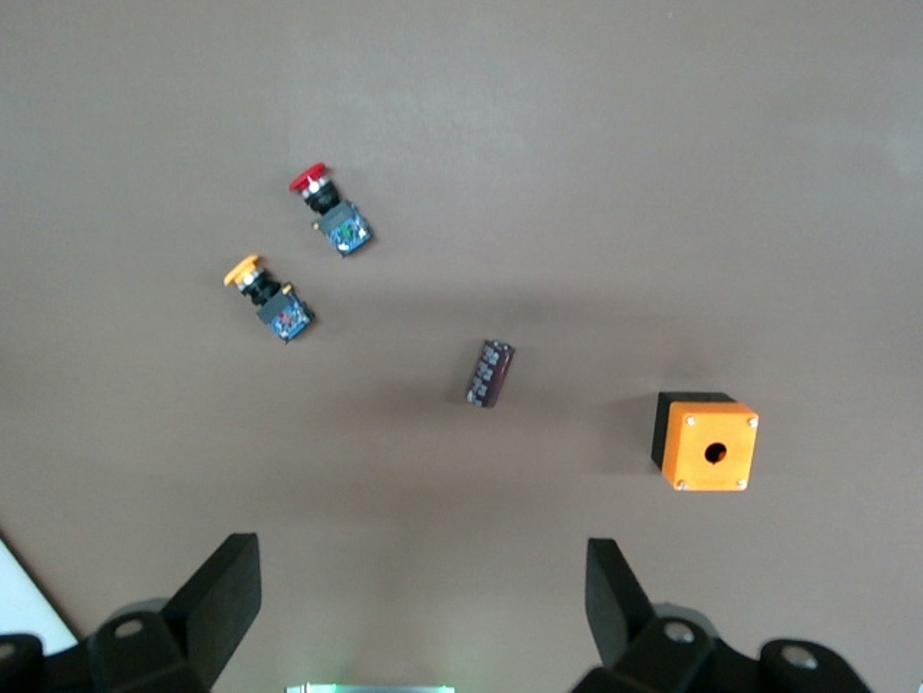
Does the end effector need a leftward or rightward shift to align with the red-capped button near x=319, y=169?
The red-capped button near x=319, y=169? left.
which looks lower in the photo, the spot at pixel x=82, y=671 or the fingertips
The spot at pixel x=82, y=671 is lower in the photo.
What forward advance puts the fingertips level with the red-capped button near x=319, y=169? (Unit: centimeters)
About 34.3 centimeters, forward only.
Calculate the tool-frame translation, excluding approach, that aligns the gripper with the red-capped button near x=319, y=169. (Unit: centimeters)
Move the gripper 11.2 centimeters to the left and 17.7 centimeters up.
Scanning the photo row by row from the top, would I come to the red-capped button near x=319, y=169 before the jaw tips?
Yes.
